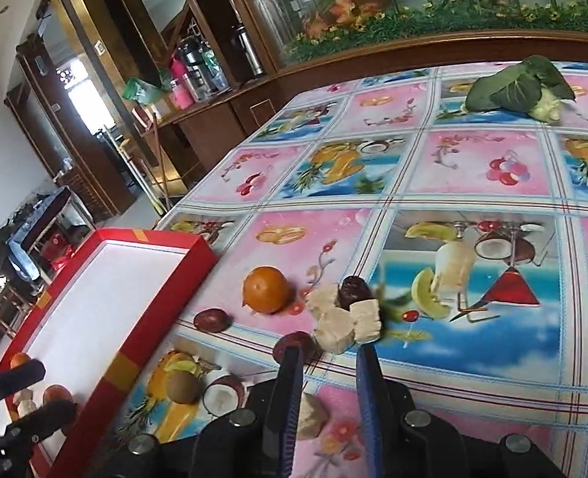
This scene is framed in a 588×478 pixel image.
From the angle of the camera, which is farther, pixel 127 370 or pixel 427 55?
pixel 427 55

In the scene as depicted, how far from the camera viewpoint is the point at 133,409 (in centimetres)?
20.8

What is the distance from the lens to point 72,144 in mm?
2974

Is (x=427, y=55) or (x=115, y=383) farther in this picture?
(x=427, y=55)

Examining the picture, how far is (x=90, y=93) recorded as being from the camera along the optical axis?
3195 mm

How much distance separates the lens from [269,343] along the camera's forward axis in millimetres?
207

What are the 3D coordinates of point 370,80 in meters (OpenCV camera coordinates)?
(0.125, -0.277, 0.518)

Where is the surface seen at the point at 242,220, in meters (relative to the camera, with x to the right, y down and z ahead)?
(-0.054, -0.020, 0.349)

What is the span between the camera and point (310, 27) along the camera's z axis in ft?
4.000

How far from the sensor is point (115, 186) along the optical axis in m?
3.458

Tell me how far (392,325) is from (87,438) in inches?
9.45

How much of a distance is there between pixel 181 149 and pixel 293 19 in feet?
3.923

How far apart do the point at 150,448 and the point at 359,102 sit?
51.8 cm

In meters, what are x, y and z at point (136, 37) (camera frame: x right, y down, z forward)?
(-1.077, -1.368, 1.737)

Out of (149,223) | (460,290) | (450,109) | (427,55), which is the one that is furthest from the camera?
(149,223)

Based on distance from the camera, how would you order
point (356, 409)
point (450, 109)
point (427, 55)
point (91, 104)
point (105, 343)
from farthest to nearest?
point (91, 104) → point (427, 55) → point (450, 109) → point (105, 343) → point (356, 409)

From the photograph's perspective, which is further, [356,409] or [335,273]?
[335,273]

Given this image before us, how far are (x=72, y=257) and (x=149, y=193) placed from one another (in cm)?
213.8

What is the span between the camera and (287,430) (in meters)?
0.074

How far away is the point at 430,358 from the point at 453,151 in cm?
22.2

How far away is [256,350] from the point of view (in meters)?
0.207

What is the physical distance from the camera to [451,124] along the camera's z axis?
13.38 inches

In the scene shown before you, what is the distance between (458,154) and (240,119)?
4.436 ft
